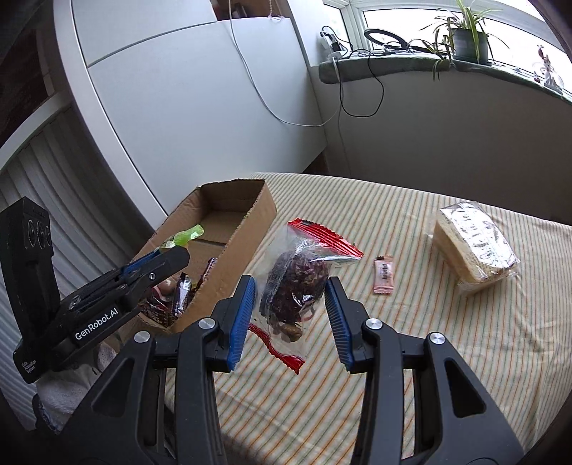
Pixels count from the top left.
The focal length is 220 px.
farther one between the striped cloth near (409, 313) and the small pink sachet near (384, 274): the small pink sachet
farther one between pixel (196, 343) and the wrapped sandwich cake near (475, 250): the wrapped sandwich cake near (475, 250)
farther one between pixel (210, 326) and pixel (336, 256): pixel (336, 256)
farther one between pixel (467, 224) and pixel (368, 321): pixel (467, 224)
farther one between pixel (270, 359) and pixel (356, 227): pixel (356, 227)
